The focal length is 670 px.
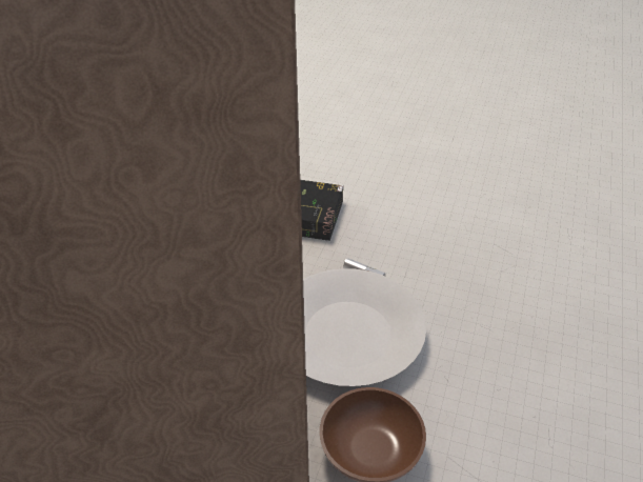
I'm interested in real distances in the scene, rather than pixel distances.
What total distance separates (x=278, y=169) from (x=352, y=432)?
429mm

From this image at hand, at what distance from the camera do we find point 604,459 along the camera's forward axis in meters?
0.61

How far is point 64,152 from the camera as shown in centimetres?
22.4

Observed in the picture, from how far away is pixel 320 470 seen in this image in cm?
60.1

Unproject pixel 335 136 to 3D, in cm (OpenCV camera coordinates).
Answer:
(2.1, -16.0, 101.5)

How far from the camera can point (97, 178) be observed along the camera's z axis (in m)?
0.23

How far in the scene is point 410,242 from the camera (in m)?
0.83

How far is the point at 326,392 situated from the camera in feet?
2.18

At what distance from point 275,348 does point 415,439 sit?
0.33m

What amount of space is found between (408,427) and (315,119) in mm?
574

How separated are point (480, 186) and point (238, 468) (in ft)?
2.08

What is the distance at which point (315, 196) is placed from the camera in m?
0.86

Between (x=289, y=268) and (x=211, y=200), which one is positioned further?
(x=289, y=268)

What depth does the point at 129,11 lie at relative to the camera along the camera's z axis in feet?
0.66

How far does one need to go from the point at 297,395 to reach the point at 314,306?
0.39 m

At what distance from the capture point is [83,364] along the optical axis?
292 mm

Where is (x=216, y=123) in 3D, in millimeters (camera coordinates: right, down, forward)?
(-37, -41, 233)

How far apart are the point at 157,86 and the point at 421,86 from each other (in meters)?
0.96

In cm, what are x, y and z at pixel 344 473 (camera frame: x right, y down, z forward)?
(2.0, 19.7, 56.8)
